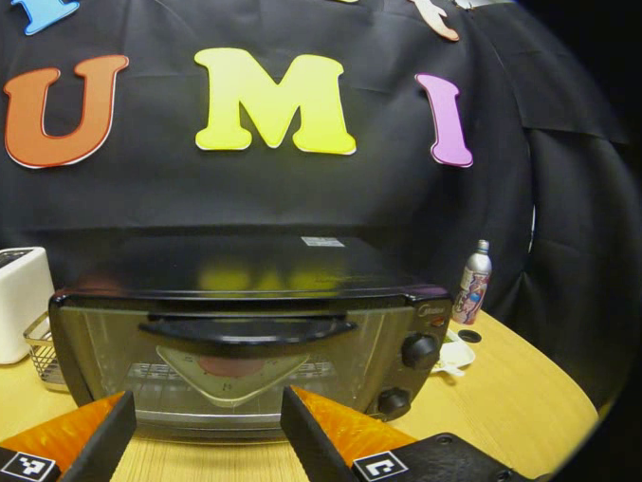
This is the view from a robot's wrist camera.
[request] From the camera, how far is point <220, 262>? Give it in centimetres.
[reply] ~25.5 centimetres.
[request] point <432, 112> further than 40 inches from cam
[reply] No.
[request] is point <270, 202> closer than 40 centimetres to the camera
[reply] No.
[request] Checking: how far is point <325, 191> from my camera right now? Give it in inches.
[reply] ~24.3 inches.
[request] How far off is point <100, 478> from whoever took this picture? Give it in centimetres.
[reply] ~5.1 centimetres.
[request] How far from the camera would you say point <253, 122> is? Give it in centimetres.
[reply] ~54.8 centimetres.
